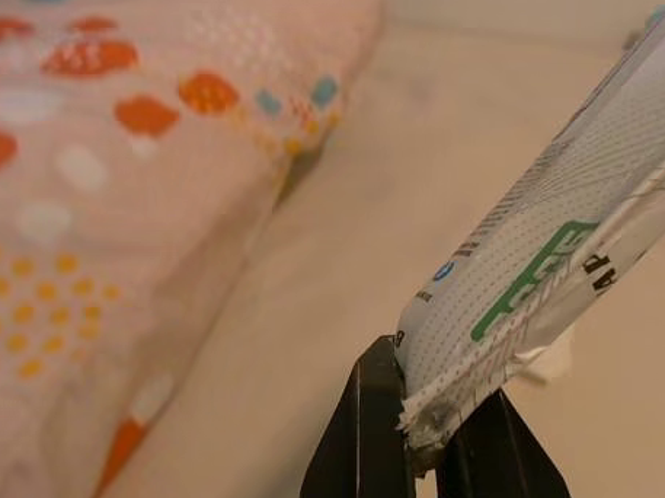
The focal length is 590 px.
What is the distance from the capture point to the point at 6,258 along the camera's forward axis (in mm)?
213

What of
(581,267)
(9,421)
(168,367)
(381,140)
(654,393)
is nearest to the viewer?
(581,267)

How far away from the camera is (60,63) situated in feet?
0.93

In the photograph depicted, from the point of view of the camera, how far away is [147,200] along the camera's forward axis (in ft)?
0.83

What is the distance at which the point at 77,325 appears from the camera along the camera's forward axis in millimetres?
217

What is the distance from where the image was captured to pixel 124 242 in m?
0.24

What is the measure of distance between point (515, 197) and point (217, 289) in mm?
213

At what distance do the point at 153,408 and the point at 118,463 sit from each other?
2.6cm

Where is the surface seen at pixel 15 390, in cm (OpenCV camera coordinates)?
(-10.6, 4.8, 19.5)

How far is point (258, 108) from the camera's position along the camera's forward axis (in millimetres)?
319

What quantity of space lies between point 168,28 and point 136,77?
0.06 m

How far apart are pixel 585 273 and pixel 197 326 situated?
23.4 centimetres

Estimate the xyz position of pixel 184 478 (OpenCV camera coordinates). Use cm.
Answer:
(-6.5, 10.0, 24.8)

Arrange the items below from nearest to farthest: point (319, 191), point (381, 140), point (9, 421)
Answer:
point (9, 421), point (319, 191), point (381, 140)

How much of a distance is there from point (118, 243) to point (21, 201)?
0.04 meters

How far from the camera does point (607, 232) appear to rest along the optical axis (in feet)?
0.22

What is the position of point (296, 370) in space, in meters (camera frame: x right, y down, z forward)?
(-0.019, 0.063, 0.296)

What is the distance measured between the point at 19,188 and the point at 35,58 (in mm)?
89

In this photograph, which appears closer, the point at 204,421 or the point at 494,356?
the point at 494,356

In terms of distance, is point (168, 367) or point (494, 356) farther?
point (168, 367)

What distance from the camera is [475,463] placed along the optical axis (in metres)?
0.07

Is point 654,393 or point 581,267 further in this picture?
point 654,393

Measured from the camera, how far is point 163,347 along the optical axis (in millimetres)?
249
